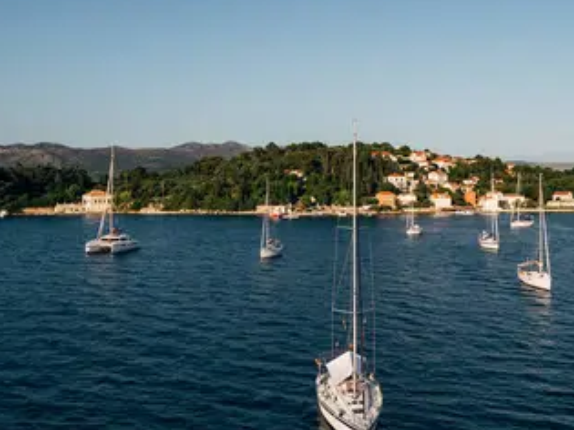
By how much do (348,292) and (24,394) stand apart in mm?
41296

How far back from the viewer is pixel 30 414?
38183 millimetres

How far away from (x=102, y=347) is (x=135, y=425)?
18.1m

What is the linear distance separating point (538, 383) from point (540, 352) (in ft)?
26.0

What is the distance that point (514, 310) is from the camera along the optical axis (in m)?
63.4

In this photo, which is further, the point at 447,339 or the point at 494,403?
the point at 447,339

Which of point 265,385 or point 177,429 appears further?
point 265,385

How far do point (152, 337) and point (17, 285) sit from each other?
36.1 m

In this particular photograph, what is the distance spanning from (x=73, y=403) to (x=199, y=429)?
9447mm

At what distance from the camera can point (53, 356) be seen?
5052 centimetres

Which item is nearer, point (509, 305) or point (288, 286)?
point (509, 305)

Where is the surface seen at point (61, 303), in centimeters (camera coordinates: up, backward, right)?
(-966, -7168, -2438)

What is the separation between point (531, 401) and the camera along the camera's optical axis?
123 feet

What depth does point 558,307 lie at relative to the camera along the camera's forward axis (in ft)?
212

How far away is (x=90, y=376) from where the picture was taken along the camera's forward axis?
45.2 metres

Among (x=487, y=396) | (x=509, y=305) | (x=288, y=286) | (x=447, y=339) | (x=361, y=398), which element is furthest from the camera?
(x=288, y=286)

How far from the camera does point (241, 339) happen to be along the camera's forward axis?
177 ft

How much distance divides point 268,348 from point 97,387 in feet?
44.5

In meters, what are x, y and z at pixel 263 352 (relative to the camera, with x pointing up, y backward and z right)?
(-10.76, -49.82, -1.71)

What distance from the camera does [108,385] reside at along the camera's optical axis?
43.1 meters

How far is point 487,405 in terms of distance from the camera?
37230mm

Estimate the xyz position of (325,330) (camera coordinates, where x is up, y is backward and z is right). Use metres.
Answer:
(-10.41, -56.65, 3.57)

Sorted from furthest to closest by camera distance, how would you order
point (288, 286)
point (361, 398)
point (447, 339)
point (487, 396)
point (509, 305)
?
point (288, 286) → point (509, 305) → point (447, 339) → point (487, 396) → point (361, 398)
